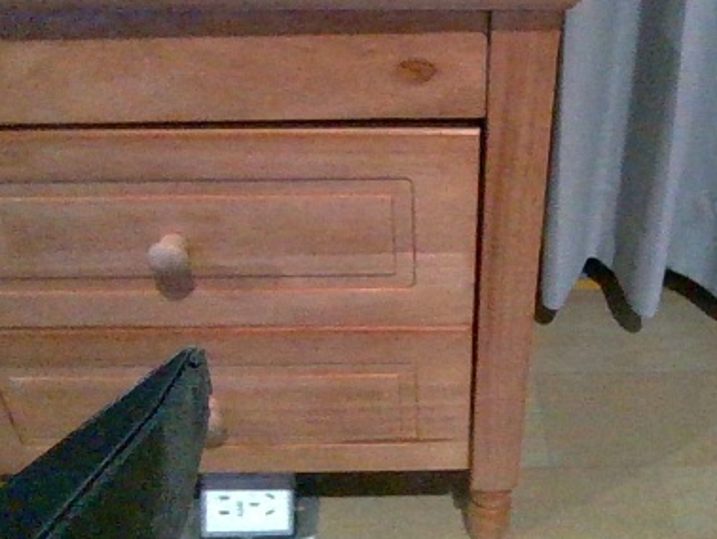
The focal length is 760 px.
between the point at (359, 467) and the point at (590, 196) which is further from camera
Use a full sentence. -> In this photo, of the point at (359, 467) and the point at (590, 196), the more distant one is the point at (590, 196).
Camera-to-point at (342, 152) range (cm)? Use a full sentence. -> The camera sees the point at (342, 152) at a depth of 44.4 centimetres.
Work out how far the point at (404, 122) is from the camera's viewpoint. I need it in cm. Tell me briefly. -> The point at (404, 122) is at a depth of 43.6 centimetres.
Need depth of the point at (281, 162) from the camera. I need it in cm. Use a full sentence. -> In camera coordinates, the point at (281, 162) has a depth of 45.1 centimetres.
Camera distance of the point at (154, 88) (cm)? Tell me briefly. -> The point at (154, 88) is at a depth of 42.8 centimetres.
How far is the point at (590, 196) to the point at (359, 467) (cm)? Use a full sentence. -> Measured in 3D, the distance from the point at (590, 196) to the point at (359, 467) is 43.0 centimetres.
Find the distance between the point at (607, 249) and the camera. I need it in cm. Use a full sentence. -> The camera is separated from the point at (607, 249) by 91.6 centimetres.
